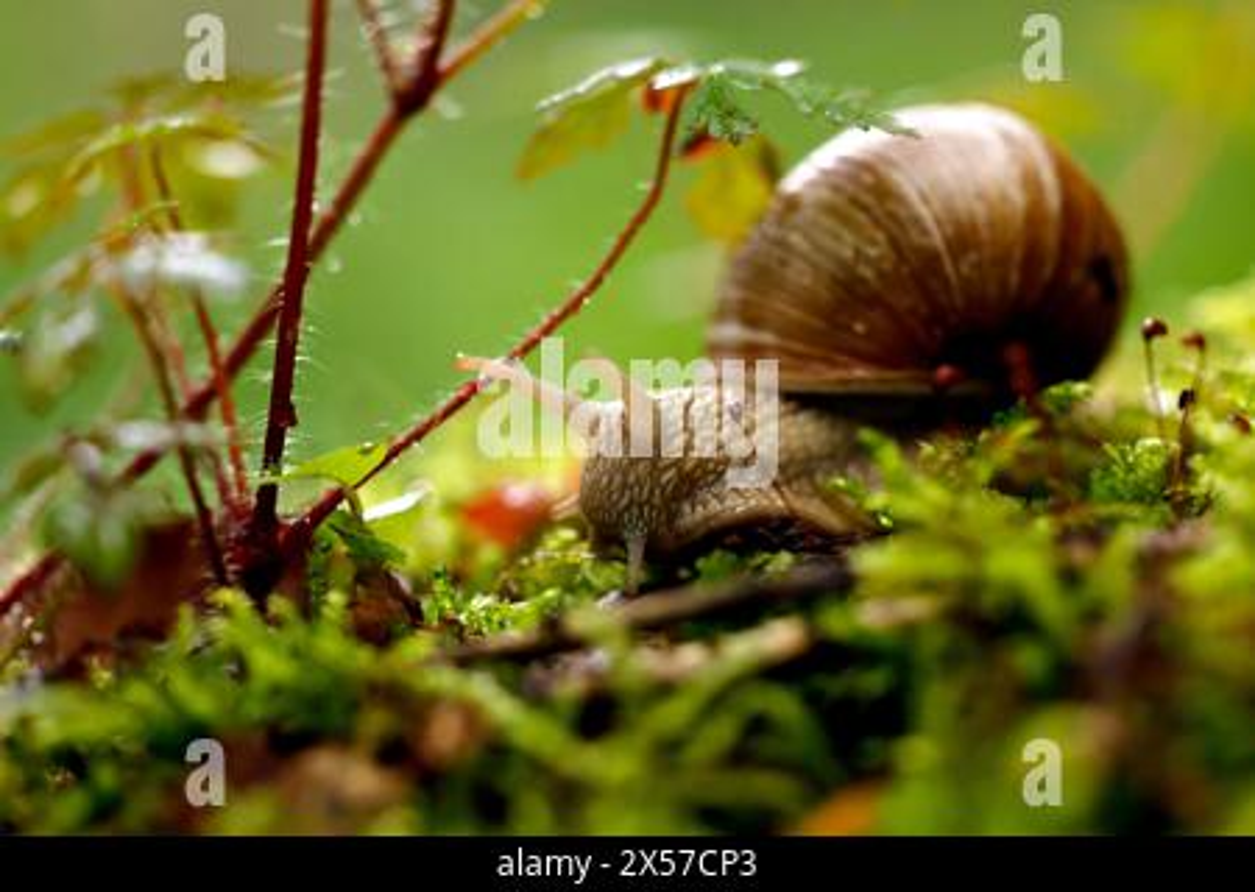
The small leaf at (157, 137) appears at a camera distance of 0.230 m.
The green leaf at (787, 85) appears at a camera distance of 0.218 m.
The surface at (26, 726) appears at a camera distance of 0.198 m.
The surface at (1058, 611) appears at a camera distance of 0.170 m.
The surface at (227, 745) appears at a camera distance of 0.187 m.
